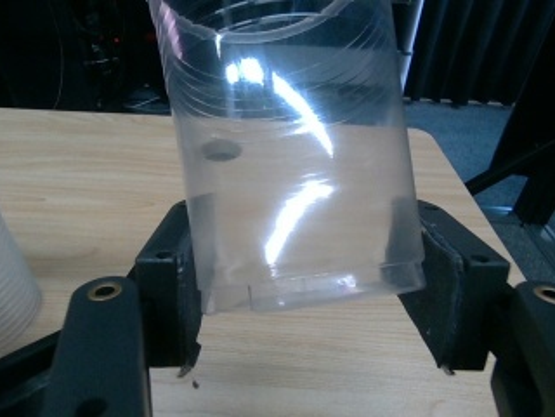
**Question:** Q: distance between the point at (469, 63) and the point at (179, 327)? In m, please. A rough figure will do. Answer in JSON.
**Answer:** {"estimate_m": 2.34}

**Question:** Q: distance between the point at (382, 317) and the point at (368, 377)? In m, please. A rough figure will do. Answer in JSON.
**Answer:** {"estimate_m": 0.05}

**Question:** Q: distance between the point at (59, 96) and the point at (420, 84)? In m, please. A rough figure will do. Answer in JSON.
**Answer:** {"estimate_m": 1.79}

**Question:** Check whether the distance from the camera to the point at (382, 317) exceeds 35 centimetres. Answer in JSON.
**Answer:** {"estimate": false}

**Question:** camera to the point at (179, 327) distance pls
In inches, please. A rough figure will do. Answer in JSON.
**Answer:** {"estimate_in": 3}

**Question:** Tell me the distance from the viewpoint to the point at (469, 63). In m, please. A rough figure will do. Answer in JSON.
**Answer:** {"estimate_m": 2.02}

